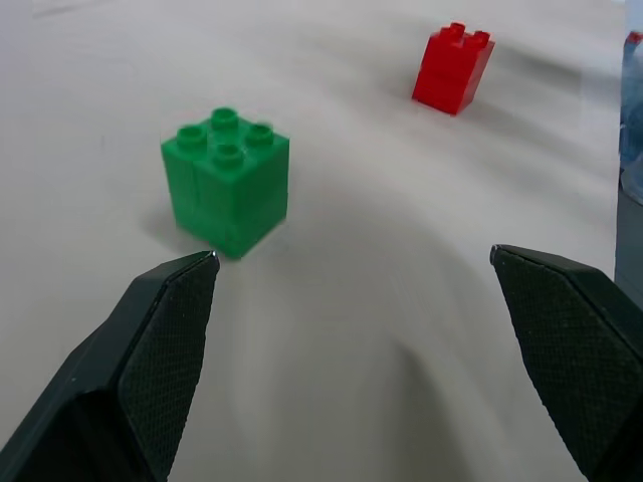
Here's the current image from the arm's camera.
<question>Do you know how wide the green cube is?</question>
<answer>Around 0.051 m, I'd say.</answer>
